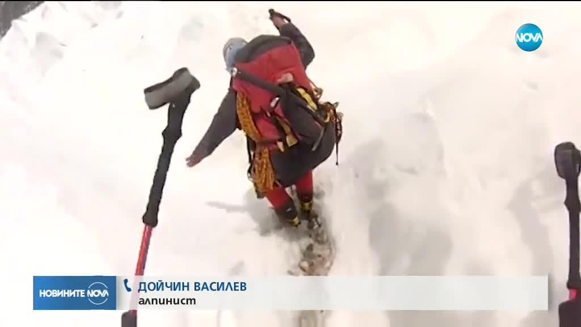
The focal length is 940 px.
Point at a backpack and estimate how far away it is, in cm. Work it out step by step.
Location: (277, 105)
Edges: (272, 36), (278, 184)
Apparent size = √((278 - 272)² + (184 - 36)²) = 148 px
Actual size ≈ 73.2 cm
Distance = focal length × actual size / apparent size = 940 × 73.2 / 148 = 464.9 cm
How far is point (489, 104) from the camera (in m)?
5.419
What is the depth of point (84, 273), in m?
4.976
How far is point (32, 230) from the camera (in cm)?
506.3
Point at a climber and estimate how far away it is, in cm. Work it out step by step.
Location: (274, 118)
Edges: (269, 12), (292, 225)
Apparent size = √((292 - 269)² + (225 - 12)²) = 214 px
Actual size ≈ 106.9 cm
Distance = focal length × actual size / apparent size = 940 × 106.9 / 214 = 469.6 cm
